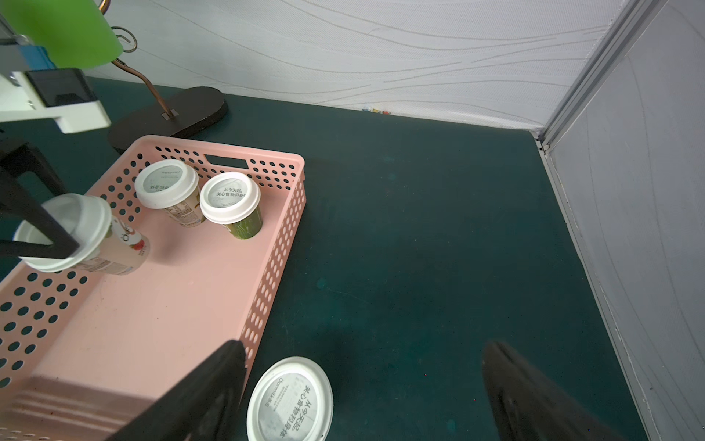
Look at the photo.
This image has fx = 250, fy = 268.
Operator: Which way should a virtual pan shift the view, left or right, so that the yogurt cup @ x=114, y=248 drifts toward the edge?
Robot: right
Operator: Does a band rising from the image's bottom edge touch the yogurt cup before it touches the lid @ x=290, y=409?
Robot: no
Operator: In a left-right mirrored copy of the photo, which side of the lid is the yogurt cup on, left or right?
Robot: right
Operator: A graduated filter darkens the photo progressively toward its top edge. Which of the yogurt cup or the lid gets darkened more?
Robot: the yogurt cup
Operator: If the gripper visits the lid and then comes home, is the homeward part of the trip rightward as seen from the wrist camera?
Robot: yes
